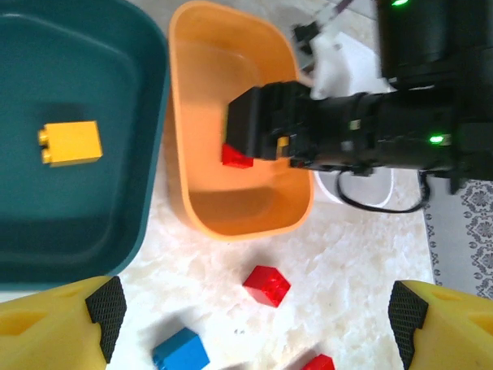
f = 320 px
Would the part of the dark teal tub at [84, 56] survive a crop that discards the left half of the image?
No
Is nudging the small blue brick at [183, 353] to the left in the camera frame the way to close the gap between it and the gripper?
No
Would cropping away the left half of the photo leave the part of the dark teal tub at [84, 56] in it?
No
